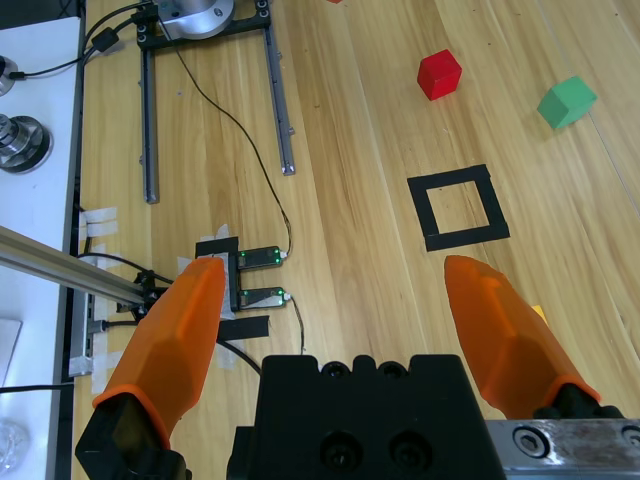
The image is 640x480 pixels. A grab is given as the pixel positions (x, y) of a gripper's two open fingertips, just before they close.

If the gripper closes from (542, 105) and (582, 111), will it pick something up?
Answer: No

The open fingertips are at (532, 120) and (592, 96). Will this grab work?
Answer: Yes

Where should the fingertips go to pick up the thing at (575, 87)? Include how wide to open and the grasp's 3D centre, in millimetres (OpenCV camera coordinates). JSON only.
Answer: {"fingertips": [[543, 88], [581, 131]], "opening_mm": 77, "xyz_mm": [315, -181, 506]}

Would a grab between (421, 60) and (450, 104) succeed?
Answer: Yes

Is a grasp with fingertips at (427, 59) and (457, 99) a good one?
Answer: Yes

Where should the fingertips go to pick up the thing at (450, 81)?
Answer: [[406, 69], [448, 104]]

